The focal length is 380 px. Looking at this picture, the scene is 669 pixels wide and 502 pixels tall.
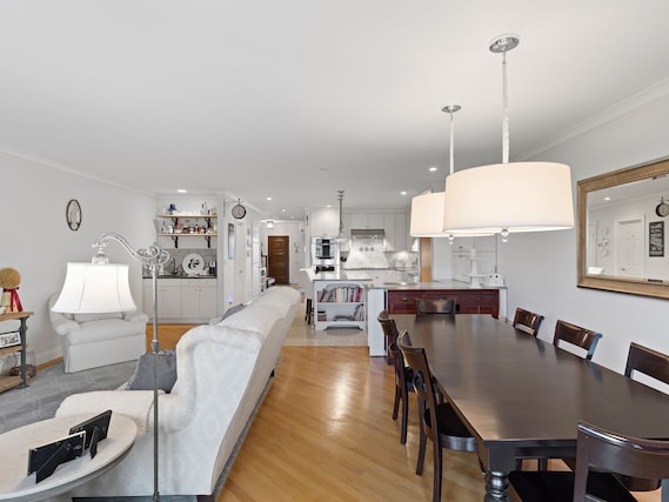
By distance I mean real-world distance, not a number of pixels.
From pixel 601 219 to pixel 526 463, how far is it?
2.04 m

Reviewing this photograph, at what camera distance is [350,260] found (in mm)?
8910

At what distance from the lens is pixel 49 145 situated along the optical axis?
3.88 m

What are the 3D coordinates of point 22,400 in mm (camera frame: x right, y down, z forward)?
(-2871, 1377, 3489)

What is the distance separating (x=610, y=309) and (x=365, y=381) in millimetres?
2280

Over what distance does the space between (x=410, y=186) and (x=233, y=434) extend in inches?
193

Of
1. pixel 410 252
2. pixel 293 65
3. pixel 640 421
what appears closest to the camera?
pixel 640 421

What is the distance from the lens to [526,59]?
211 cm

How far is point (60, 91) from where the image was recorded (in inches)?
101

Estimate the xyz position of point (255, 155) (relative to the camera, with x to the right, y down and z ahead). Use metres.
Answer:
(-0.90, -1.09, 4.30)

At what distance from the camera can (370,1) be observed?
5.29 feet

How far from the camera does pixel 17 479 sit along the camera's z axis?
4.37 ft

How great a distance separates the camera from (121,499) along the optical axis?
208 centimetres

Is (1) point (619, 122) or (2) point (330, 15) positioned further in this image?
(1) point (619, 122)

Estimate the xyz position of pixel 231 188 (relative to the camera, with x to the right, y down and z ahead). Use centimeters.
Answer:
(-180, -109, 657)

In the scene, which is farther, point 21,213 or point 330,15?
point 21,213

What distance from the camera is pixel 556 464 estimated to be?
241 cm

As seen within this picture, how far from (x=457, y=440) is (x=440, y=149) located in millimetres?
3029

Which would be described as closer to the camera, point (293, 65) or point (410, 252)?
point (293, 65)

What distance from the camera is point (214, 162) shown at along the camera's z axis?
4661 mm

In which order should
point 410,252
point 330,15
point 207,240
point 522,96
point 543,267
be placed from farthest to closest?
point 410,252 > point 207,240 > point 543,267 > point 522,96 > point 330,15

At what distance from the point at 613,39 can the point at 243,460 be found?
3.21 metres

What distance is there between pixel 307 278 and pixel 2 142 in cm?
440
